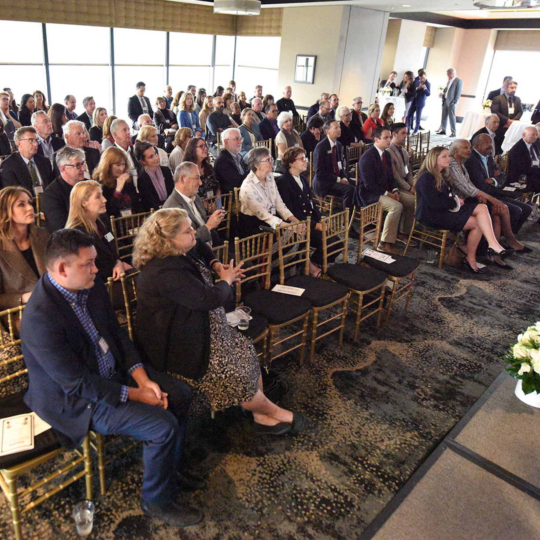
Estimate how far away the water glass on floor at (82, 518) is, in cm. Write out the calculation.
Edge pixels: (86, 500), (82, 537)
Real size ≈ 17.2 cm
Size in the image = √((86 − 82)² + (537 − 500)²) = 37 px
Focal length ≈ 480 px
Depth = focal length × real size / size in the image = 480 × 17.2 / 37 = 223.1 cm
